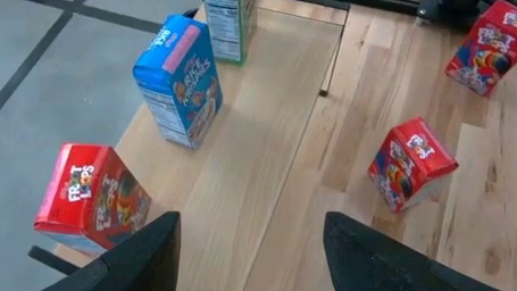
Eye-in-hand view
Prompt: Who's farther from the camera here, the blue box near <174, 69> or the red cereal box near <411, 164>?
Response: The red cereal box.

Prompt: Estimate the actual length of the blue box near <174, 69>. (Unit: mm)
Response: 129 mm.

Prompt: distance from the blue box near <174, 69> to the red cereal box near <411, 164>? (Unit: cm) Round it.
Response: 29 cm.

